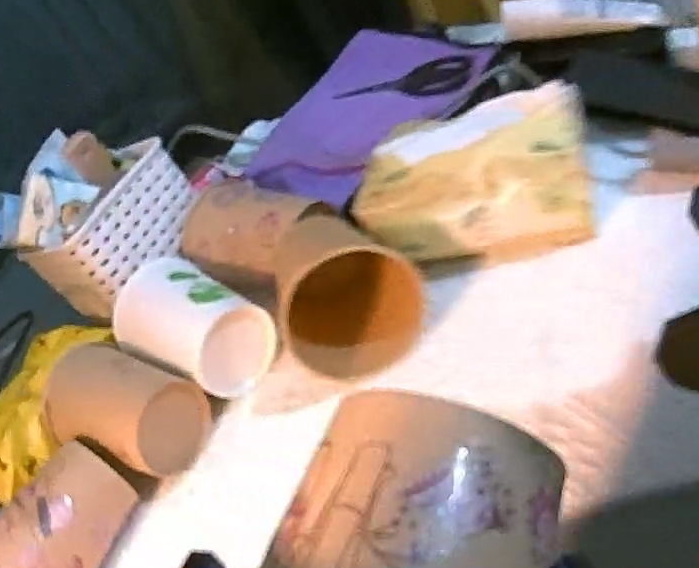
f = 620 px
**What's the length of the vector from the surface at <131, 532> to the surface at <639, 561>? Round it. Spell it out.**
twenty-six centimetres

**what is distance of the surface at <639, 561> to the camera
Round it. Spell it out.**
eighteen centimetres

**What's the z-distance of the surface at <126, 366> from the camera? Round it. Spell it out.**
thirty-two centimetres

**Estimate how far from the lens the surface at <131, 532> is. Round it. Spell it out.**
thirty centimetres

